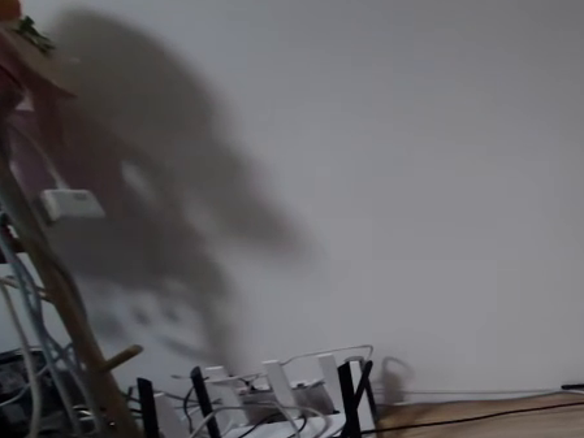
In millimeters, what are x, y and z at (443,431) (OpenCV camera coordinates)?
(197, 429, 549)

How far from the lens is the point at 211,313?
2.651ft

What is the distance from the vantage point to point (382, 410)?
27.07 inches

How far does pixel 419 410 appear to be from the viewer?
0.645 meters

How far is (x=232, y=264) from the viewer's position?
0.793 m

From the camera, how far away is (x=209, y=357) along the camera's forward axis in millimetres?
817

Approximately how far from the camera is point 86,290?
0.909 m

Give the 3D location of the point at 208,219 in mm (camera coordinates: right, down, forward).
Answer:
(-116, 8, 786)

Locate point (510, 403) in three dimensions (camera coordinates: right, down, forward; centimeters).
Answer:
(33.4, 40.7, 58.1)

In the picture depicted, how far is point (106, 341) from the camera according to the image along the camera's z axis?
0.928 metres

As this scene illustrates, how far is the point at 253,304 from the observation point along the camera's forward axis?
2.612ft

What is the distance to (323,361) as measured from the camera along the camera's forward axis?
0.631 metres
